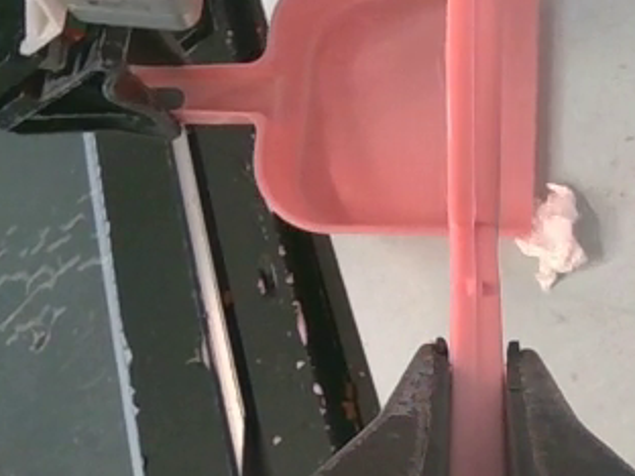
Input: how about point x=534, y=456, is it farther than 6 inches from the camera
Return a boolean.
Output: False
Input: how about point x=149, y=157, is it farther than 50 inches from the camera
Return a boolean.
Output: False
Input: how about point x=194, y=188, is it farther than 40 inches from the camera
Return a boolean.
Output: False
Input: how about point x=566, y=88, is it farther than 7 inches from the camera
Return a boolean.
Output: True
Input: how about point x=25, y=295, is it farther than 16 inches from the camera
Return a boolean.
Output: True
Input: how about point x=31, y=367, is it farther than 9.6 inches from the camera
Return a boolean.
Output: True
Input: Quick one: depth of point x=88, y=165? Measure in inches. Leave out the unit.
Output: 24
